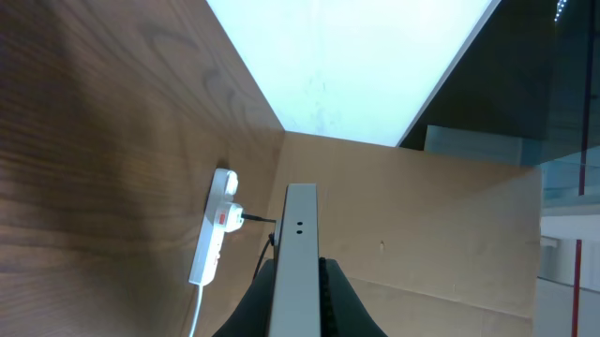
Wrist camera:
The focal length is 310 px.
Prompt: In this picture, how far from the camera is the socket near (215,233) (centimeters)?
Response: About 53.6 cm.

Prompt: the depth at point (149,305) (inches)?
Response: About 16.5 in.

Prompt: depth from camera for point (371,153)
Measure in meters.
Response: About 0.944 m.

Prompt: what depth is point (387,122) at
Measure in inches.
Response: About 29.0 in.

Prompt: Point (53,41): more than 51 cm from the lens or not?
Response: No.

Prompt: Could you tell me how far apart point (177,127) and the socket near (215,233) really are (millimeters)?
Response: About 211 mm.

